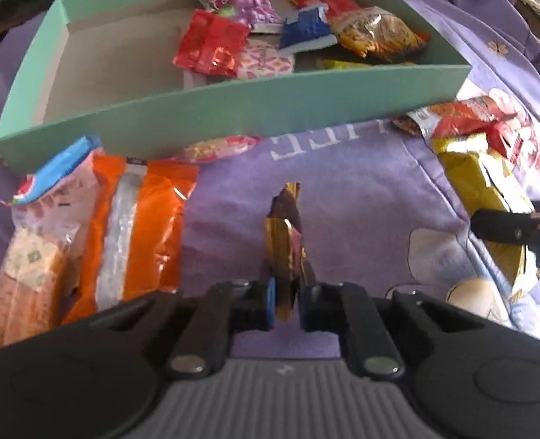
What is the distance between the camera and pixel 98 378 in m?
0.05

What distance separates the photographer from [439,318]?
80mm

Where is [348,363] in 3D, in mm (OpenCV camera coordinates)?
(16, 31, 64)

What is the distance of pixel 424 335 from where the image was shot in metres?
0.07

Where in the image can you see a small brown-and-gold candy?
(287, 255)

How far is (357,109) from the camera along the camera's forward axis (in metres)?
0.24

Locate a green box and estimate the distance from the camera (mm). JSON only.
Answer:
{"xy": [236, 112], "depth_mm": 207}

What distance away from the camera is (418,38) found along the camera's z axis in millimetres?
263

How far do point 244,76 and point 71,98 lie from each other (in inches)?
6.41

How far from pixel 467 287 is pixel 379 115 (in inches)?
5.99

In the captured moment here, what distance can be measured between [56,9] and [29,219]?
10.63 inches

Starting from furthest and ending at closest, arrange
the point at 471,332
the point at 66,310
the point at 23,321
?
the point at 66,310, the point at 23,321, the point at 471,332

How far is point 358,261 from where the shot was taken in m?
0.20

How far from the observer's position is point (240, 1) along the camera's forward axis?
0.928 feet

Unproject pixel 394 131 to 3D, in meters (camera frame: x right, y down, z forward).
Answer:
(0.103, -0.071, 0.252)

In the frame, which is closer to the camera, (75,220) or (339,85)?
(75,220)

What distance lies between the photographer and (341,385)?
0.06 meters

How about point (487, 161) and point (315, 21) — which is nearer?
point (487, 161)

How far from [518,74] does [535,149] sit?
0.572 ft
